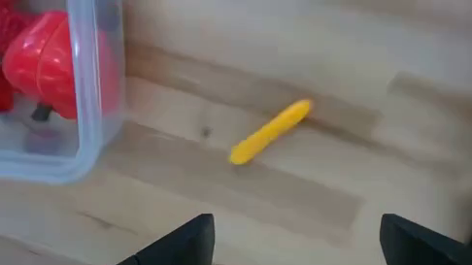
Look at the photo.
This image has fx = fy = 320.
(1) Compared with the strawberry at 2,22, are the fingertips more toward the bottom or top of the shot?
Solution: The fingertips are nearer the bottom of the shot than the strawberry at 2,22.
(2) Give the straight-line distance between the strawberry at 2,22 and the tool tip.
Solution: That's about 226 millimeters.
